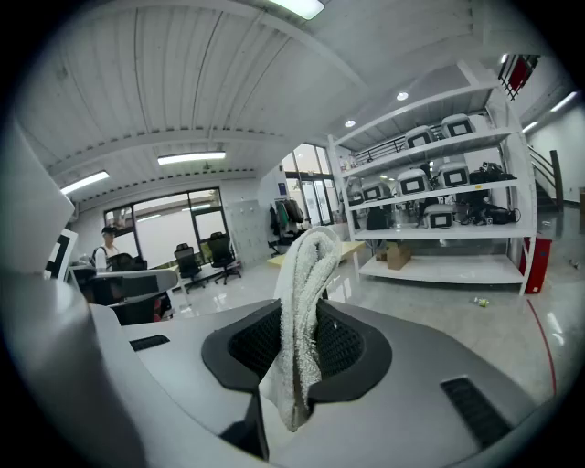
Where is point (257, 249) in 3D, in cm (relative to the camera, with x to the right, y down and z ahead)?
(-118.2, 46.2, 382.1)

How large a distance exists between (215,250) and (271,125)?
3007mm

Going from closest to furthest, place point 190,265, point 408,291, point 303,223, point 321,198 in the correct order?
point 408,291 < point 190,265 < point 303,223 < point 321,198

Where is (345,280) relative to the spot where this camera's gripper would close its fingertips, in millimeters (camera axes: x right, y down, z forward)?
(672, 631, 1779)

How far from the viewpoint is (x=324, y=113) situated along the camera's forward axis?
1959mm

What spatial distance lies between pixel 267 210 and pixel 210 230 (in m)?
1.882

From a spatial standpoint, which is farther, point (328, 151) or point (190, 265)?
point (328, 151)

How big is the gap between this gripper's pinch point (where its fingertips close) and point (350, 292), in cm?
173.5

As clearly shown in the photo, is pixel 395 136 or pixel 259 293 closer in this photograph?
pixel 395 136

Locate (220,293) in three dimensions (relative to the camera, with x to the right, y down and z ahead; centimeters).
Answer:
(-151.6, 118.5, 234.8)

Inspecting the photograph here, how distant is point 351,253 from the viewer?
2.986ft

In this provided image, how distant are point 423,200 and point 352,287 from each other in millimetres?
1414

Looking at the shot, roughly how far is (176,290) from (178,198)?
246.2 centimetres

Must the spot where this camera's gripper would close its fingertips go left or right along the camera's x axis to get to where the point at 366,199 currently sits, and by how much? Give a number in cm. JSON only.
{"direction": "right", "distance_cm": 86.6}

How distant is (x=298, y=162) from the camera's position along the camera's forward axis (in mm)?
5813

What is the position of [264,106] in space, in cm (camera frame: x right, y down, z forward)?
(-53.6, -197.6, 168.1)

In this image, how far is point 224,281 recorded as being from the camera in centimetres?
272.9

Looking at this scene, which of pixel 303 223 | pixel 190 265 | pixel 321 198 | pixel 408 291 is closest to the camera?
pixel 408 291

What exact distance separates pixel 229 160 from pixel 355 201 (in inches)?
127.17

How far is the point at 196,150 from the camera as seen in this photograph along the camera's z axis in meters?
2.203

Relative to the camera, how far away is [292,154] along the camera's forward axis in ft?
18.384

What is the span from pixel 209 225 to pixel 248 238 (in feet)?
4.207

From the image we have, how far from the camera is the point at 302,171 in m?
5.887

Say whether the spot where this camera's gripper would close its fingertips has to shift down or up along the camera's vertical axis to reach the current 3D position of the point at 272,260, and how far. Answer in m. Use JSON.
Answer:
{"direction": "down", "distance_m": 0.182}

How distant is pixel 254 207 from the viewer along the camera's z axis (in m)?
3.785

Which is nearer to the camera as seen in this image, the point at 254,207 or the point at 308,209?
the point at 254,207

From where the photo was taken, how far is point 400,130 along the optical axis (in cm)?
123.8
